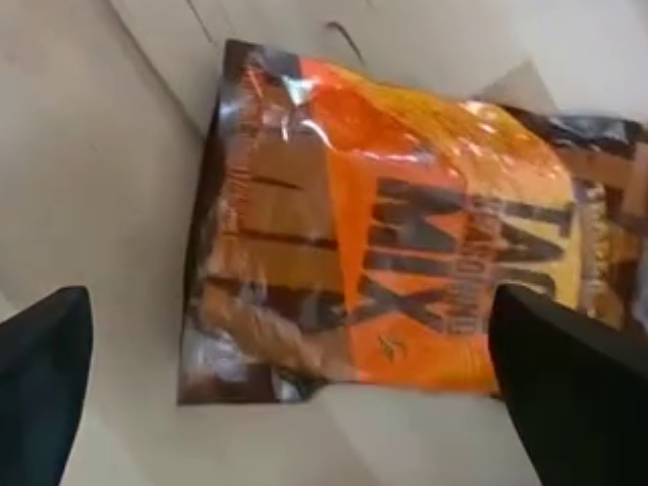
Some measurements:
The depth of the shiny orange-brown packet seen at [440, 286] is fifteen centimetres.
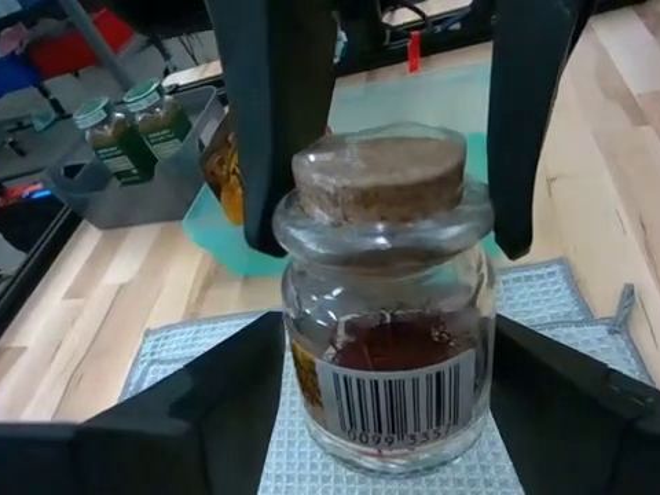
The depth of pixel [366, 252] is six centimetres.
